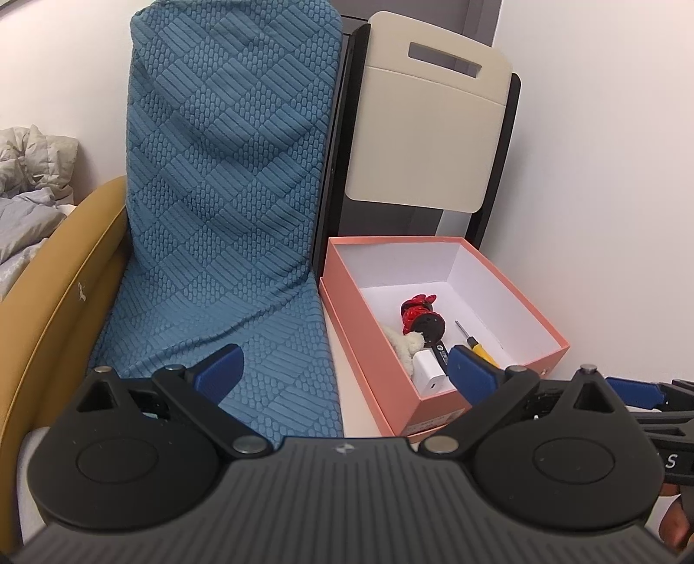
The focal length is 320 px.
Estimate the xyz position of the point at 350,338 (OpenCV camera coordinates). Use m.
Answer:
(0.004, 0.096, 0.484)

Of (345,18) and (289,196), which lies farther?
(345,18)

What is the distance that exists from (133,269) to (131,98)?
30.7 centimetres

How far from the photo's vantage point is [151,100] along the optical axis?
39.6 centimetres

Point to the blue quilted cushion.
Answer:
[226,208]

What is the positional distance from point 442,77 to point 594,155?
347 mm

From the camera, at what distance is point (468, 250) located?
660 mm

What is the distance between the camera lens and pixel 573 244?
0.55m

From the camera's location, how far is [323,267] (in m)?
0.63

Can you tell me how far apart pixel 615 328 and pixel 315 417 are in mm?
561

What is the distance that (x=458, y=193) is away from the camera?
607 mm

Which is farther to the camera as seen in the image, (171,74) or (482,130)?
(482,130)

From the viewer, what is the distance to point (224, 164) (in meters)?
0.50

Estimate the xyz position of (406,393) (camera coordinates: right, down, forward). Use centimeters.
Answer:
(6.6, 13.1, 33.7)

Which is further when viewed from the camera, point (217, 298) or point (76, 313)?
point (217, 298)

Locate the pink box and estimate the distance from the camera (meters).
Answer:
(438, 404), 0.331 meters

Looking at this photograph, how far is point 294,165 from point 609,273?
0.62m

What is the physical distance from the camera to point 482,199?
2.059 ft

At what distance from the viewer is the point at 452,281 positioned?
0.72m
